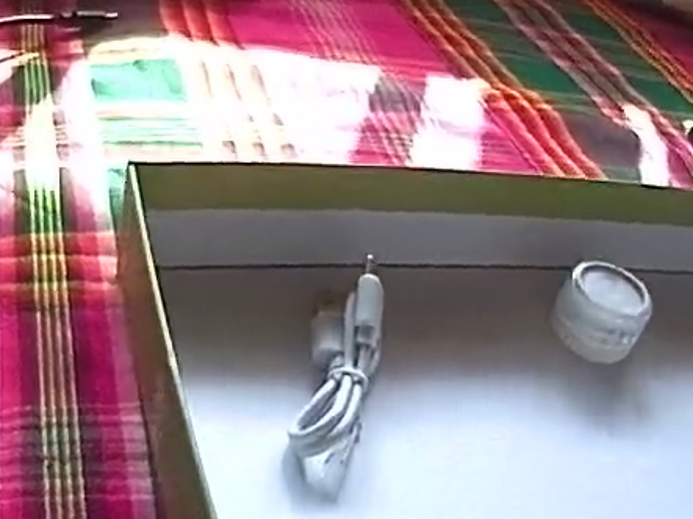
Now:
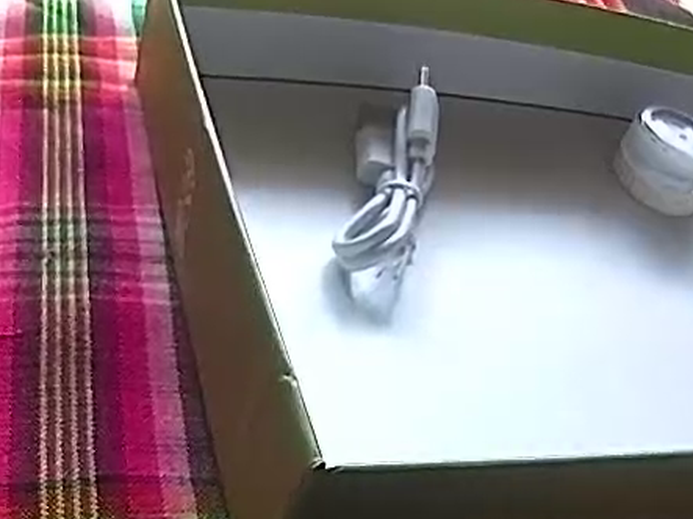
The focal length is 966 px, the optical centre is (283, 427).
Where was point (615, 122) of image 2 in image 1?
[555, 275]
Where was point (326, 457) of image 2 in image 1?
out of view
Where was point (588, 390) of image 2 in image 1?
out of view
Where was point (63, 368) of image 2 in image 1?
out of view
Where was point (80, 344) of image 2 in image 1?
out of view
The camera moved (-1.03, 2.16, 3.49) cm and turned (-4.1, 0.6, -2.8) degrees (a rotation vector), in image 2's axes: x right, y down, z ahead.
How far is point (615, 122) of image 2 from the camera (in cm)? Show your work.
Match in image 1: (555, 275)
Lens distortion: too large to triangulate
Depth by eye ≈ 25.6 cm
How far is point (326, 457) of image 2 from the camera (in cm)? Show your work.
Match in image 1: out of view, so can't triangulate
Depth by eye ≈ 11.1 cm
